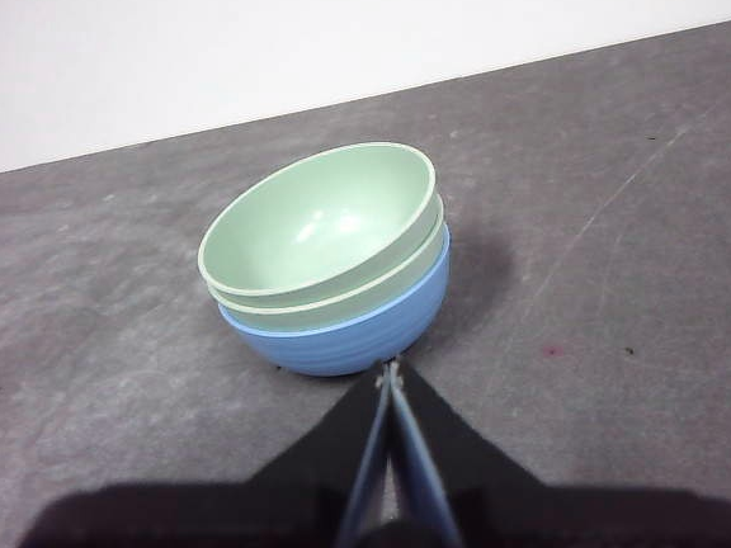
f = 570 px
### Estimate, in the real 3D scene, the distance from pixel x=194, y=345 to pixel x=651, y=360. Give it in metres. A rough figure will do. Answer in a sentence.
The vector from pixel x=194, y=345 to pixel x=651, y=360 has a length of 0.28 m.

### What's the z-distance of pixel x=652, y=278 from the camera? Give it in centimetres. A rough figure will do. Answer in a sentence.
Pixel x=652, y=278 lies at roughly 32 cm from the camera.

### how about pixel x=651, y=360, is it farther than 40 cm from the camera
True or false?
false

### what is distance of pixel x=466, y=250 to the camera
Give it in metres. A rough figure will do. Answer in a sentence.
The range from the camera to pixel x=466, y=250 is 0.40 m.

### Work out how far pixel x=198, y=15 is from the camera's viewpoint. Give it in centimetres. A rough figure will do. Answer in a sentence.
The distance from the camera to pixel x=198, y=15 is 73 cm.

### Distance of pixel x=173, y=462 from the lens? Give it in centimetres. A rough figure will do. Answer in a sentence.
Pixel x=173, y=462 sits 31 cm from the camera.

